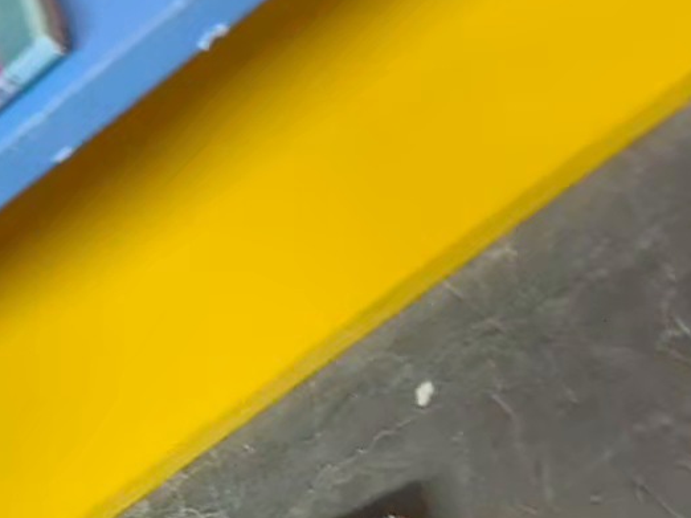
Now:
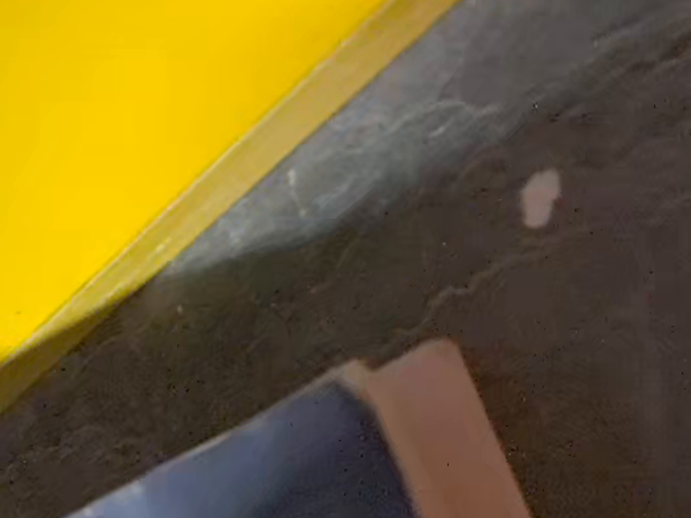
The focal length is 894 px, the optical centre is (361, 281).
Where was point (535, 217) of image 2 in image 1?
[422, 401]
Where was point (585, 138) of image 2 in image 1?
[443, 369]
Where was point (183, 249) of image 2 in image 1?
[251, 418]
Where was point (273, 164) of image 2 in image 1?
[304, 378]
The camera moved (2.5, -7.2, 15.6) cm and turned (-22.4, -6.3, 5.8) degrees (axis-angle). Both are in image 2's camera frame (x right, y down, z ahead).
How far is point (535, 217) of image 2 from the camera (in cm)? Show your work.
In image 1: (422, 401)
Lens distortion: small, but non-square pixels can throw off triangulation
Estimated depth ~ 12.2 cm
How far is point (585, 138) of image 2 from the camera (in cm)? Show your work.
In image 1: (443, 369)
Lens distortion: small, but non-square pixels can throw off triangulation
Estimated depth ~ 11.9 cm
